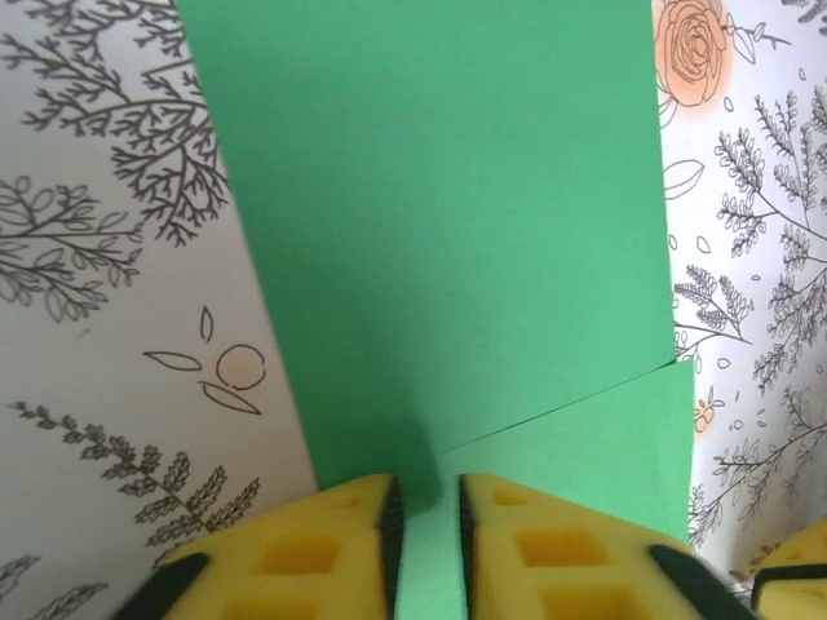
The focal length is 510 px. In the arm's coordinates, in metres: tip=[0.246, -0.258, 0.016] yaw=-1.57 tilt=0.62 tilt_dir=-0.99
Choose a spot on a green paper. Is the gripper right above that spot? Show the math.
Green paper: at (443, 162)
Where the gripper would land: (417, 486)
Error right in the image ≈ 0.006 m
Error up in the image ≈ 0.061 m
Image right, in the arm's axes = (cos(yaw), sin(yaw)) = (cos(-1.57), sin(-1.57)) = (0.001, -1.000)
Image up, in the arm's axes = (-sin(yaw), cos(yaw)) = (1.000, 0.001)
Move = error right · image right + error up · image up = 0.006 · (0.001, -1.000) + 0.061 · (1.000, 0.001) = (0.061, -0.006) m
Goal = tip + move = (0.246, -0.258) + (0.061, -0.006) = (0.307, -0.264) m
Length of the move = √(0.061² + (-0.006)²) = 0.061 m
Lined up (within 0.02 m)? 0.061 ≥ 0.02, so no
